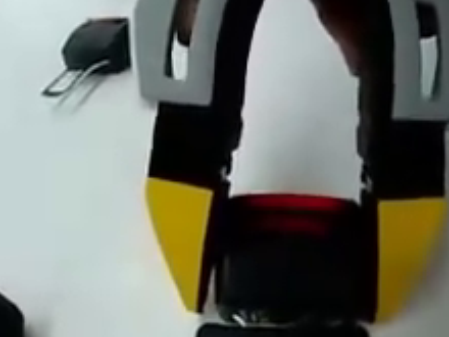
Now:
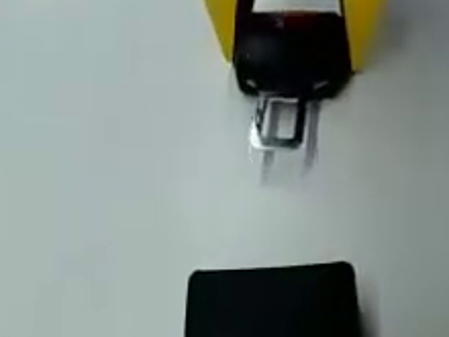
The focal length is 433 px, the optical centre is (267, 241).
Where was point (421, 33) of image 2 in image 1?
hidden
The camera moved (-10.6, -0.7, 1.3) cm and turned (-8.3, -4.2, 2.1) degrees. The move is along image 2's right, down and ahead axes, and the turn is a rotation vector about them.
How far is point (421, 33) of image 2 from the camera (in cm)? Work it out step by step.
Match in image 1: hidden, so can't triangulate
Estimated depth ≈ 21.4 cm
